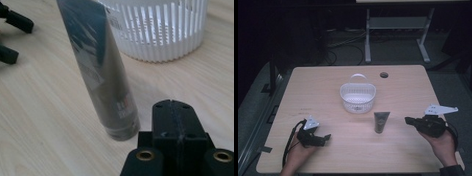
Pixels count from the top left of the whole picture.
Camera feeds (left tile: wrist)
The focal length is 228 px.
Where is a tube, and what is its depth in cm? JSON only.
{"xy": [99, 64], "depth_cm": 16.5}
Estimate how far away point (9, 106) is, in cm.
28.8
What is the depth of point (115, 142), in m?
0.234
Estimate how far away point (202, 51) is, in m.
0.306
